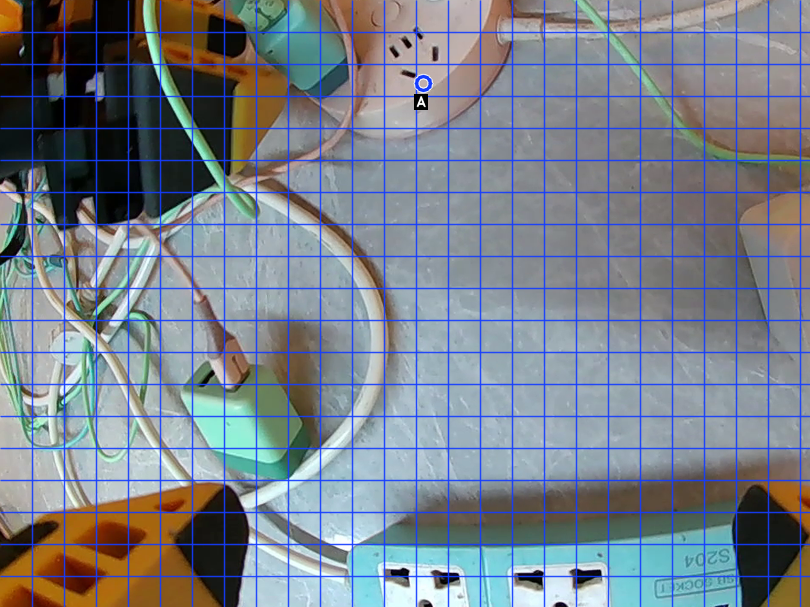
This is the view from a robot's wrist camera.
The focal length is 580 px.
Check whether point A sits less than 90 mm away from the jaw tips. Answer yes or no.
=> no
